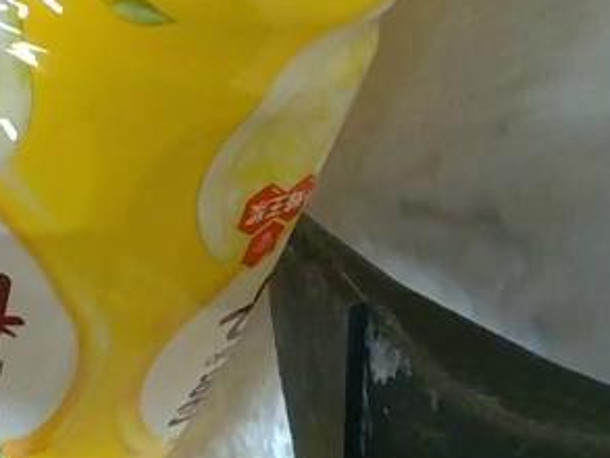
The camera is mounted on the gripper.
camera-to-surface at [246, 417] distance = 0.182 metres.
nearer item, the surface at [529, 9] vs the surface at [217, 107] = The surface at [217, 107].
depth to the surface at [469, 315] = 0.156 metres.
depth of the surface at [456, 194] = 0.152 metres.
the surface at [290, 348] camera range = 0.139 metres.
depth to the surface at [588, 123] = 0.141 metres.
